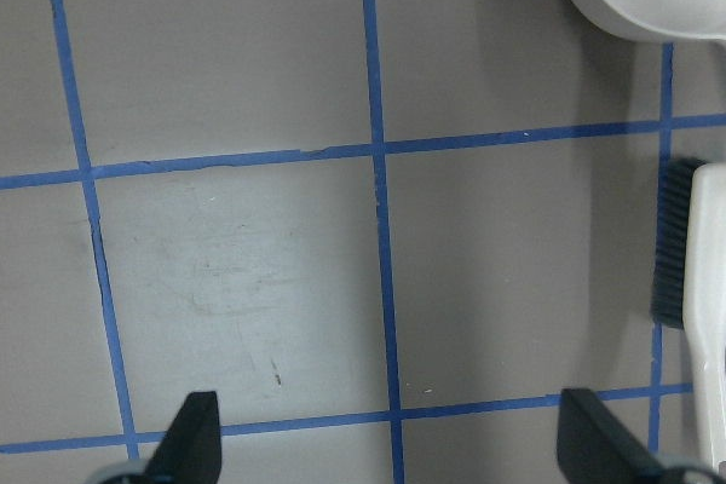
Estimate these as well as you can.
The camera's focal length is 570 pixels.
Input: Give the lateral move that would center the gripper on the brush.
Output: 25.0cm right
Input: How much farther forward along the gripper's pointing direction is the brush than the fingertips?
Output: 29.0cm
